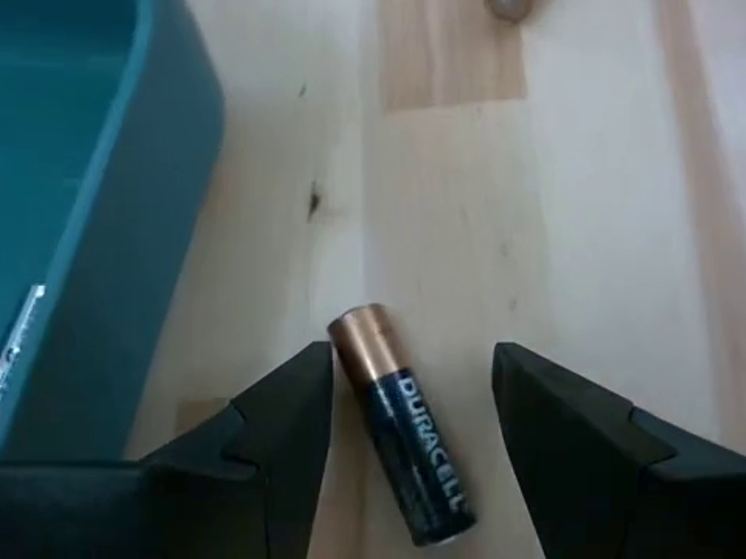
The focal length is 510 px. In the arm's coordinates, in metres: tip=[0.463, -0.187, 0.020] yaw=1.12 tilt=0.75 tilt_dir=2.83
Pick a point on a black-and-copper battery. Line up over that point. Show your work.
Black-and-copper battery: pixel (401, 444)
Spot straight below the gripper: (413, 372)
Gap right in the image ≈ -0.003 m
Gap up in the image ≈ -0.015 m
Image right, in the arm's axes = (cos(yaw), sin(yaw)) = (cos(1.12), sin(1.12)) = (0.436, 0.900)
Image up, in the arm's axes = (-sin(yaw), cos(yaw)) = (-0.900, 0.436)
Move = gap right × image right + gap up × image up = -0.003 × (0.436, 0.900) + (-0.015) × (-0.900, 0.436) = (0.012, -0.009) m
Target = tip + move = (0.463, -0.187) + (0.012, -0.009) = (0.475, -0.196) m
Length of the move = √(0.012² + (-0.009)²) = 0.015 m
Lined up before moving (within 0.02 m)? 0.015 < 0.02, so yes
